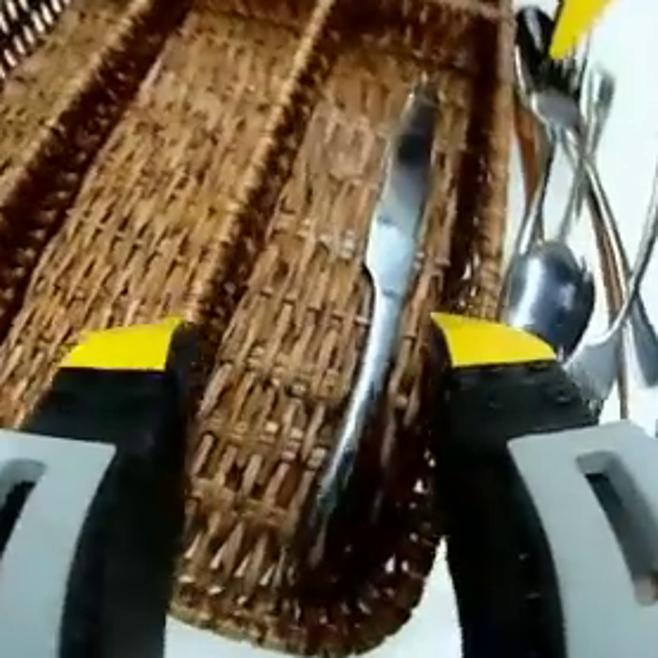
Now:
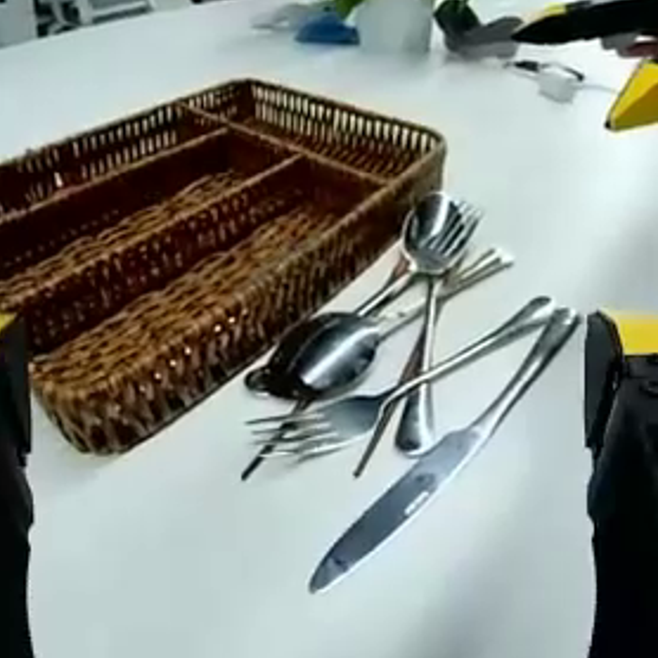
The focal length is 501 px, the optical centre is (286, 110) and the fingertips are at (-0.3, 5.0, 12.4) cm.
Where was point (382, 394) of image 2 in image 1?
[606, 331]
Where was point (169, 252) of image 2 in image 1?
[256, 233]
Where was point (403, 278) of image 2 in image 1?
[543, 147]
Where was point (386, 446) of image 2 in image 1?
[636, 387]
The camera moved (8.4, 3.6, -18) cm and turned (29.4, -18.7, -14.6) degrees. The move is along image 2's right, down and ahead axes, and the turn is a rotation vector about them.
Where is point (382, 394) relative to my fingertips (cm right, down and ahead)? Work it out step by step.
Match in image 1: (606, 331)
Lens distortion: too large to triangulate
Depth: about 22.9 cm
Right of the camera: about 5.0 cm
Down from the camera: about 14.8 cm
Offset = (right, down, depth) - fingertips = (5.0, 14.8, 22.9) - (-0.3, 5.0, 12.4) = (5.3, 9.8, 10.5) cm
Between the fingers? no
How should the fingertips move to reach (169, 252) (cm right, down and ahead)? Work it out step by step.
Match in image 1: (256, 233)
Lens distortion: small
Without the rotation = (256, 233) rotated by (-29.4, 18.7, 14.6) degrees = (359, 596)
Shift in y = 596 - 252 = 344 px
Pixels from centre = 596 - 110 = 486 px
Depth = (focal length * move down - pixels from centre * move ahead) / shift = (501 * 3.6 - 486 * (-18)) / 344 = (1803.6 - (-8748)) / 344 = 10551.6 / 344 = 30.7 cm
Right of the camera: about -7.6 cm
Down from the camera: about 9.1 cm
Offset = (right, down, depth) - fingertips = (-7.6, 9.1, 30.7) - (-0.3, 5.0, 12.4) = (-7.3, 4.1, 18.3) cm
Between the fingers? no
